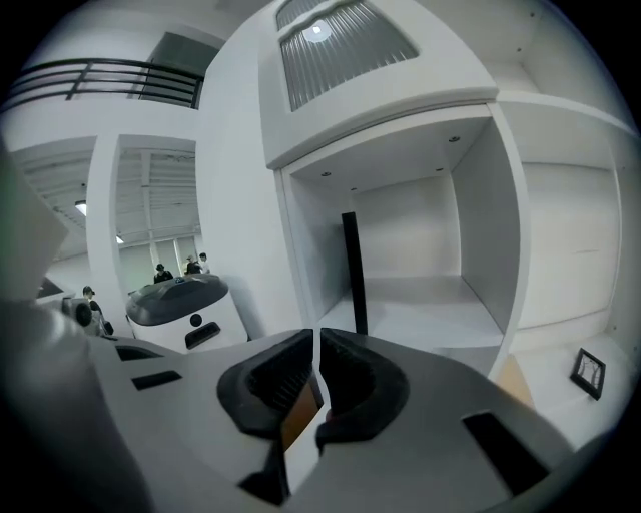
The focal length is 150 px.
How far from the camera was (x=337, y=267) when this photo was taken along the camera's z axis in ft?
0.97

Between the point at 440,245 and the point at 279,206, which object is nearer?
the point at 279,206

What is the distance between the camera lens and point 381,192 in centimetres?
34.6

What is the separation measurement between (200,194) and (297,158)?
137.4 cm

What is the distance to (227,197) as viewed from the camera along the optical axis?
77.3 cm

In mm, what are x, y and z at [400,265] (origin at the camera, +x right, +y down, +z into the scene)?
(200, 27, 353)

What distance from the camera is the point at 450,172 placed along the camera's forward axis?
238 mm

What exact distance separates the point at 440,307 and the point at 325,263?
202 mm

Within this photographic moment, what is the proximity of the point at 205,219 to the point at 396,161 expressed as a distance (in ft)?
4.49

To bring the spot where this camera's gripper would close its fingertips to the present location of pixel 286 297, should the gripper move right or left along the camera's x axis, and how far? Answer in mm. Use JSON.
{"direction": "left", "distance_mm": 138}

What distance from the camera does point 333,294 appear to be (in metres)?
0.28

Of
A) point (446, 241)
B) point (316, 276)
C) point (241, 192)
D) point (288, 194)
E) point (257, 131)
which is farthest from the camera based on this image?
point (241, 192)

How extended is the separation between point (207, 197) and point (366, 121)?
1.26m

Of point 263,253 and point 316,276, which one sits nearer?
point 316,276

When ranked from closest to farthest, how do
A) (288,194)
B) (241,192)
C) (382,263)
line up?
1. (288,194)
2. (382,263)
3. (241,192)

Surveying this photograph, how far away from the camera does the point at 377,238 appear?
0.38 m

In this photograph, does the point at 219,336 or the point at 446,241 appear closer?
the point at 446,241

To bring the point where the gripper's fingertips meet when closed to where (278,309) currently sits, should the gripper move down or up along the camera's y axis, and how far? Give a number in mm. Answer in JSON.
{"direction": "down", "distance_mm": 211}

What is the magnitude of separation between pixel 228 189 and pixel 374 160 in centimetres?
85.4

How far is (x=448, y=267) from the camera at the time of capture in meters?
0.29

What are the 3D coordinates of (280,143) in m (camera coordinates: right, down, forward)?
(-0.054, -0.152, 0.178)

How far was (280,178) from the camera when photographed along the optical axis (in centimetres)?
21.2

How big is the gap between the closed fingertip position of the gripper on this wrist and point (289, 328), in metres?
0.66

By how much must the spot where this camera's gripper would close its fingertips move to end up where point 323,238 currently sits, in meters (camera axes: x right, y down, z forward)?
(0.012, -0.080, 0.156)

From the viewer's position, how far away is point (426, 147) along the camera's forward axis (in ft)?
0.50

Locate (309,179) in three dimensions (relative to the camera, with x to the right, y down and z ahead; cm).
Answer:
(-1.7, -12.3, 23.4)

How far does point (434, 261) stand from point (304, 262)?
0.986ft
